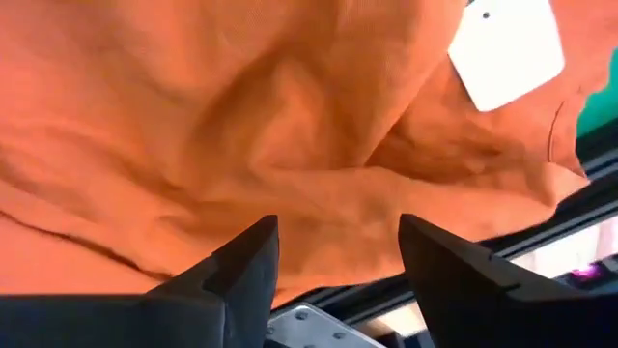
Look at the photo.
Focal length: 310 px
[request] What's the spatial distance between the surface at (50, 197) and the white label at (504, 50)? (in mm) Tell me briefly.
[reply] About 222 mm, straight-line.
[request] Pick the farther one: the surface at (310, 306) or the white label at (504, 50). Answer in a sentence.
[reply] The surface at (310, 306) is further.
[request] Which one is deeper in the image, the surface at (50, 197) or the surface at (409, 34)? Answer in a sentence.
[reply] The more distant is the surface at (50, 197).
